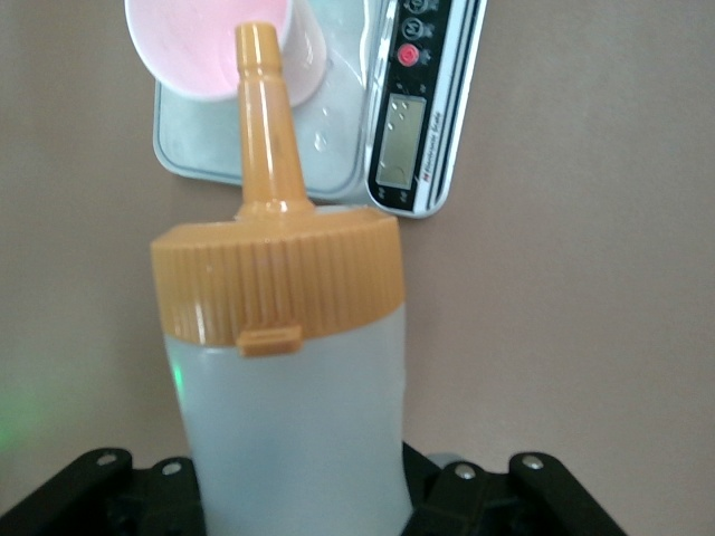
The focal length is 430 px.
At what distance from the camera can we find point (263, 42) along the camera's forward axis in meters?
0.174

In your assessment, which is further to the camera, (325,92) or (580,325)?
(580,325)

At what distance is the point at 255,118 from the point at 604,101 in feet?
0.682

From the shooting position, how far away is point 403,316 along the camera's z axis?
296mm

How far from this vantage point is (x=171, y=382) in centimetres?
37.3

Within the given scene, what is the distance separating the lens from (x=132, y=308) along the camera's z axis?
367 mm

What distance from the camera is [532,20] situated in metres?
0.256

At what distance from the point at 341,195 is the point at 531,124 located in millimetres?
126

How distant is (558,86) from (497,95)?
0.035 metres

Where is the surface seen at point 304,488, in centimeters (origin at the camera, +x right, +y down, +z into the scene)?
(-1.1, 4.3, 8.5)

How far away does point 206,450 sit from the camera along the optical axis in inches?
3.46

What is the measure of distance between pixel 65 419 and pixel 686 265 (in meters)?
0.528

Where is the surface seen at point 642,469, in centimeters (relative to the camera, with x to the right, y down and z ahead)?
(19.3, 13.7, 29.3)

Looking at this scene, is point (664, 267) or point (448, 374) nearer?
point (664, 267)

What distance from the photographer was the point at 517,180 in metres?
0.276

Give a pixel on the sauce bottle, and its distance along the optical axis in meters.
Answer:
(289, 424), 0.082 meters

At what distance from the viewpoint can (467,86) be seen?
255 millimetres

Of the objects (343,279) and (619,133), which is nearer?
(343,279)
